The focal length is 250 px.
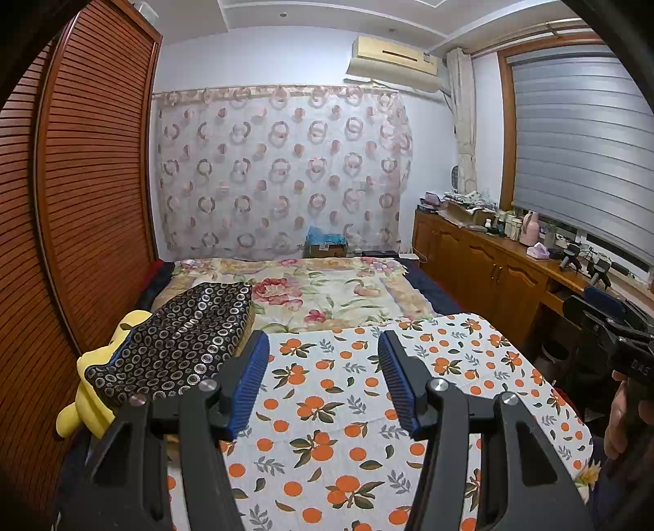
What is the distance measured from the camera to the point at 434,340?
0.464 meters

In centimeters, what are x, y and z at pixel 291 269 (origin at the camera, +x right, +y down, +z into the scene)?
(-18.7, -1.2, 142.8)

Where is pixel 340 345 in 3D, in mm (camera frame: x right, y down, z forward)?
(30, 140, 460)

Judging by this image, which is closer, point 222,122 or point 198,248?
point 222,122

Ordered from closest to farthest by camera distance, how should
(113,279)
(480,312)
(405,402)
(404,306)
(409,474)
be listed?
(405,402) → (409,474) → (113,279) → (404,306) → (480,312)

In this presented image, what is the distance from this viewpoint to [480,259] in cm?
149.5

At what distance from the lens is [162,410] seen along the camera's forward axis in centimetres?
6.2

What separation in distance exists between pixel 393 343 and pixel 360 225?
2.197 meters

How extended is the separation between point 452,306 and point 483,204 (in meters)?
1.077

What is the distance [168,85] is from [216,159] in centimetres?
92.9

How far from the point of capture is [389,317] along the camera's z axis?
1016mm

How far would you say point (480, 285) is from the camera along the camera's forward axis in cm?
149.8

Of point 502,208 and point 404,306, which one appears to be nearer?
point 404,306

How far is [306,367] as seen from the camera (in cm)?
40.7

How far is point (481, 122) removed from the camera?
5.306 feet

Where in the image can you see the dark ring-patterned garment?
(176,339)

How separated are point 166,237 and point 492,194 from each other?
289.8 centimetres

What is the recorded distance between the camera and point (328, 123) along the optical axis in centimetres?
185.8
